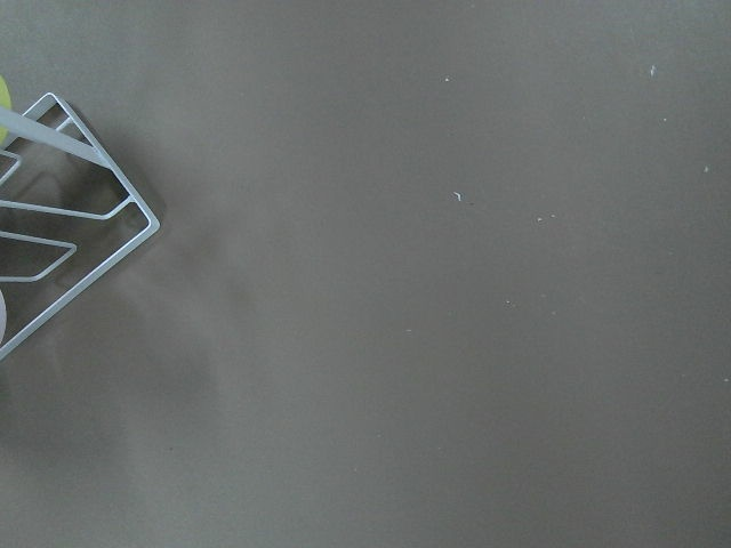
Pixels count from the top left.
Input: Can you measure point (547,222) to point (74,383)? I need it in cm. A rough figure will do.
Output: 38 centimetres
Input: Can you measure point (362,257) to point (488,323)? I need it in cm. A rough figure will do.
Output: 10 centimetres
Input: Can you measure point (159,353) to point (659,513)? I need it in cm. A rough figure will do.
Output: 38 centimetres
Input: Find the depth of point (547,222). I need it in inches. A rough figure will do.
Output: 15 inches
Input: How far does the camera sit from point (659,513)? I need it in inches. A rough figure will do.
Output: 15 inches
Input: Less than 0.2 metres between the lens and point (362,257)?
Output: no
